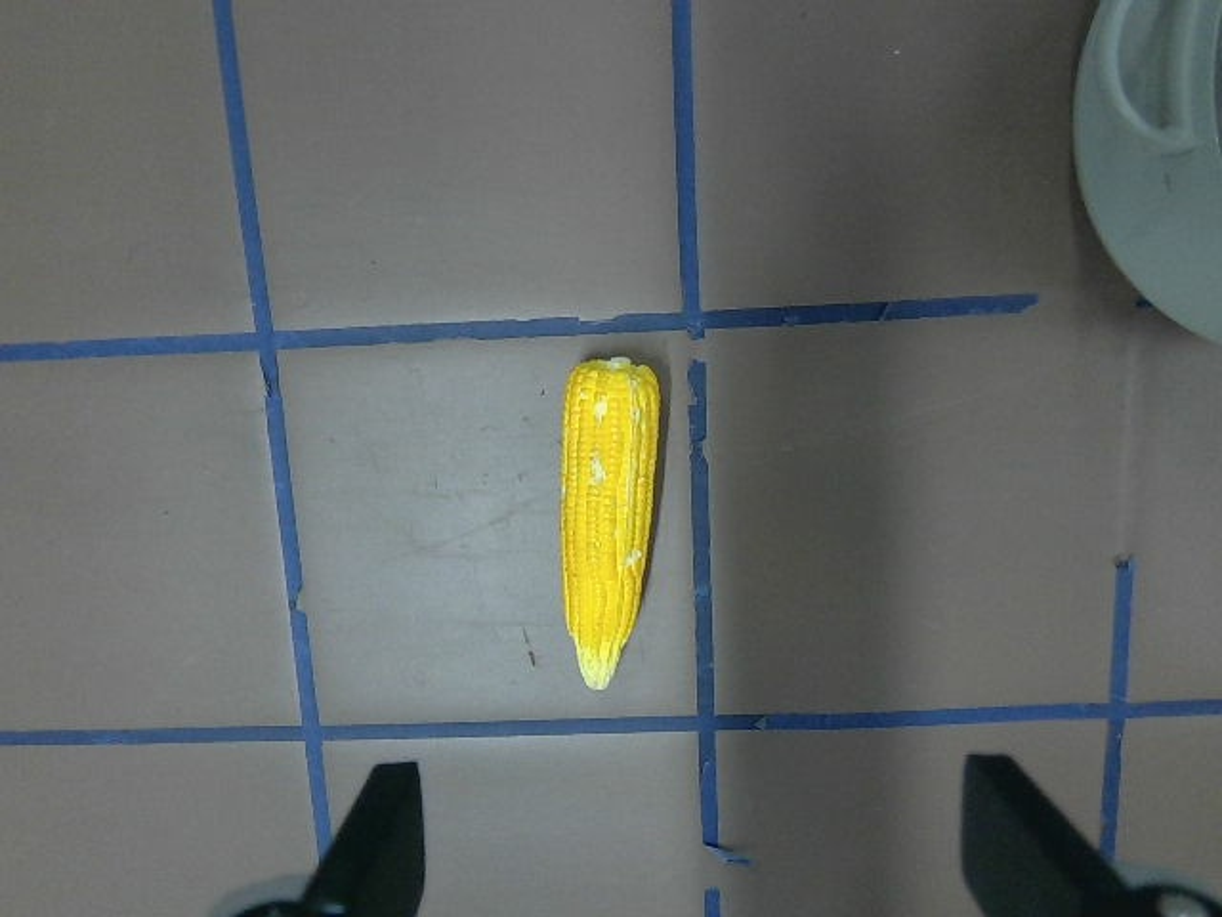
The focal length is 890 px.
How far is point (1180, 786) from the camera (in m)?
0.522
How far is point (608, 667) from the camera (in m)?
0.486
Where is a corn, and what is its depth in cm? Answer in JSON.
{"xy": [613, 400], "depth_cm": 44.2}
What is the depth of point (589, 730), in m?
0.529
